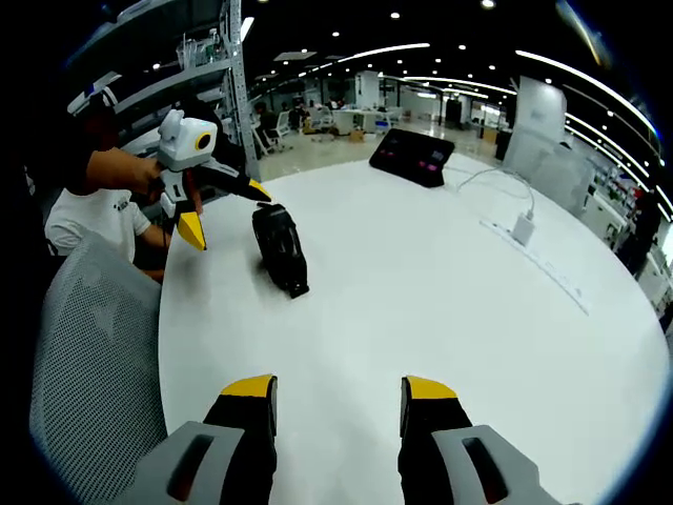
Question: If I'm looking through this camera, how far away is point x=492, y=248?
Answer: 29.4 centimeters, roughly.

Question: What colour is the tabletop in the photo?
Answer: The tabletop is white.

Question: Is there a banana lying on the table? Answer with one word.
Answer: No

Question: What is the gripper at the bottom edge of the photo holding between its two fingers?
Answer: It isn't holding anything; the space between its fingers is empty.

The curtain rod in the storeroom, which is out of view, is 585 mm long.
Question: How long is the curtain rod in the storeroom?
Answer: 585 mm

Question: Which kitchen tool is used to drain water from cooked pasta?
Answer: A colander

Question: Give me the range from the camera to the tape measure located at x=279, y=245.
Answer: Looks like 25.1 centimeters.

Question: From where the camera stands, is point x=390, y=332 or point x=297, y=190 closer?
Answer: Point x=390, y=332 is the nearer one.

